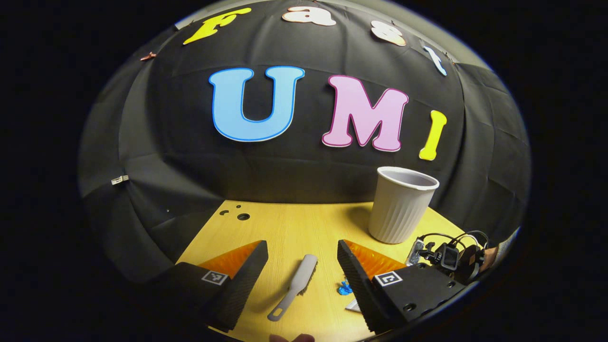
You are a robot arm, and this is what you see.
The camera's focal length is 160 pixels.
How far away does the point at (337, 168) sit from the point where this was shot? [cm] 54.5cm
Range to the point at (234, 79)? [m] 0.361m
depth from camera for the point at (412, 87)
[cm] 41.0cm
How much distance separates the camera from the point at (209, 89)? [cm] 36.4cm
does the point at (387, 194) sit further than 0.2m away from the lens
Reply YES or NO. YES
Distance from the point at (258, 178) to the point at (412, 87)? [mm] 765mm
